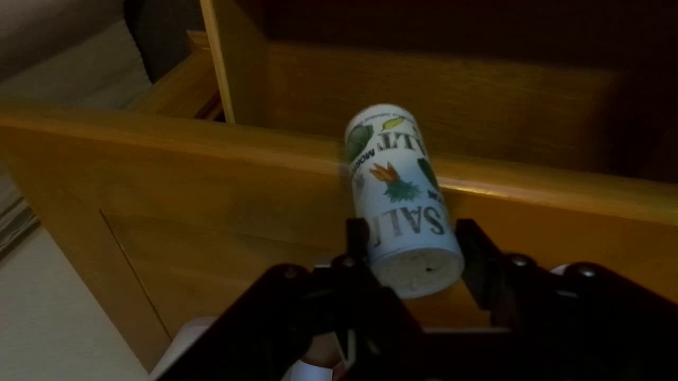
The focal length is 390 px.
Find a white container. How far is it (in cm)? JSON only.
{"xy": [413, 247], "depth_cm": 14.3}
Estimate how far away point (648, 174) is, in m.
0.46
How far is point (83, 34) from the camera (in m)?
0.92
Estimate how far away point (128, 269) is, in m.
0.41
